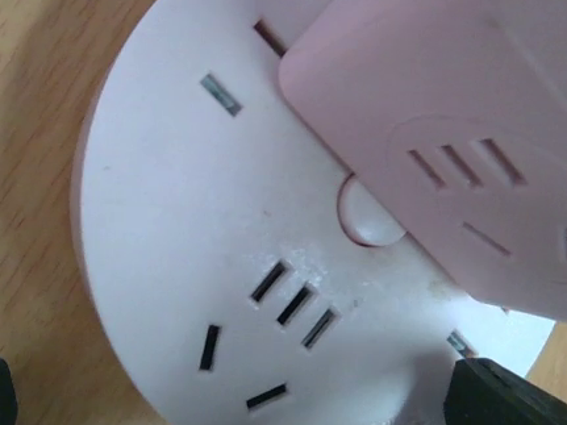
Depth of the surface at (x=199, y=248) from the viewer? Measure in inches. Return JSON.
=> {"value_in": 3.2}
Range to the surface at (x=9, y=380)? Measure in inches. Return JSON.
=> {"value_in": 3.7}
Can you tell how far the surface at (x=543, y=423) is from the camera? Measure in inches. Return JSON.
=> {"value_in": 2.9}
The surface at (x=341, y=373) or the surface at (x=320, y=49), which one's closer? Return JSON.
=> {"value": "surface at (x=320, y=49)"}
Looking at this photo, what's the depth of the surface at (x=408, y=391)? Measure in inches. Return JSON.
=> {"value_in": 3.8}
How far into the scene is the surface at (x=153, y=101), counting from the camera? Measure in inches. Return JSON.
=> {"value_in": 3.0}
